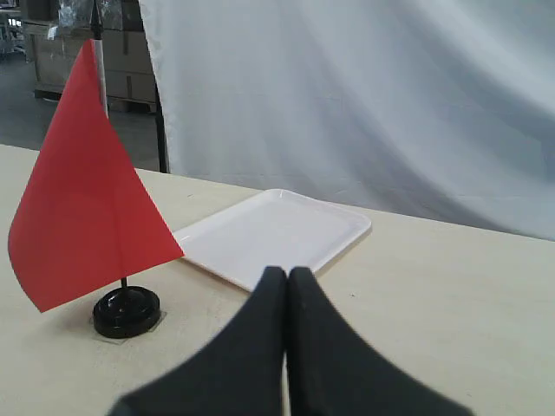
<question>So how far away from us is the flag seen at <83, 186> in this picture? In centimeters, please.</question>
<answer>35.1 cm.</answer>
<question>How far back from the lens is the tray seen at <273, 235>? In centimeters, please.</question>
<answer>60.0 cm.</answer>
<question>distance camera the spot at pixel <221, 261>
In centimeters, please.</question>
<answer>53.4 cm.</answer>
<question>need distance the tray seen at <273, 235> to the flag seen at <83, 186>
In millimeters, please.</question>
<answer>300 mm.</answer>
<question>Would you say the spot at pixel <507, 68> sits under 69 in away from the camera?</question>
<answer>Yes.</answer>
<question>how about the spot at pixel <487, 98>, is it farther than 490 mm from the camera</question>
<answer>Yes.</answer>
